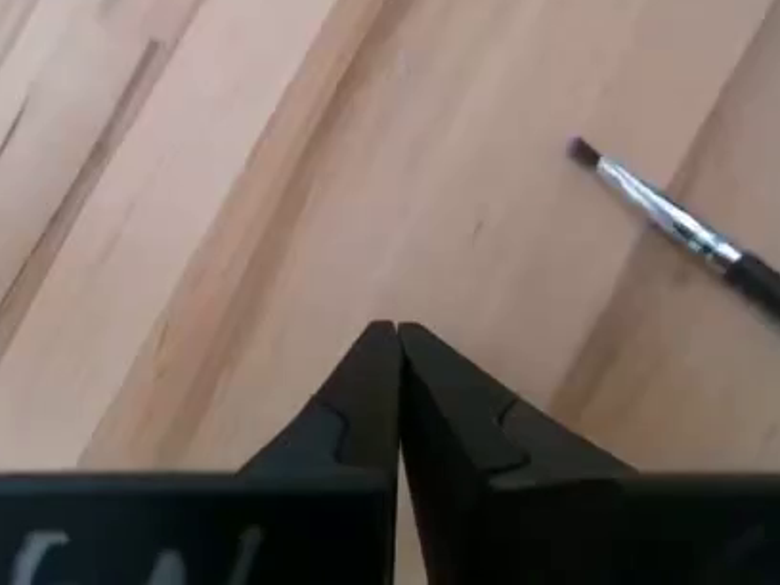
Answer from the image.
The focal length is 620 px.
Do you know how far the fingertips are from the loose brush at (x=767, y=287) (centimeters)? about 6.7 centimeters
